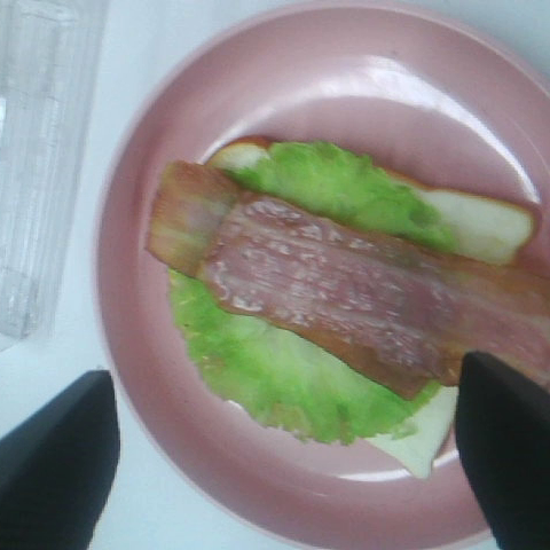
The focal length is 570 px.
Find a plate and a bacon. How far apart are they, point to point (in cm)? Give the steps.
Plate: pixel (389, 80), depth ≈ 22.8 cm
Bacon: pixel (399, 308), depth ≈ 20.3 cm
Difference across the image ≈ 8.8 cm
Depth difference = 22.8 − 20.3 = 2.5 cm
Straight-line distance = √(difference across the image² + depth difference²) = √(8.8² + 2.5²) = 9.1 cm
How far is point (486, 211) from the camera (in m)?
0.21
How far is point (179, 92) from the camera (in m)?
0.23
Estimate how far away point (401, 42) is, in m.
0.22
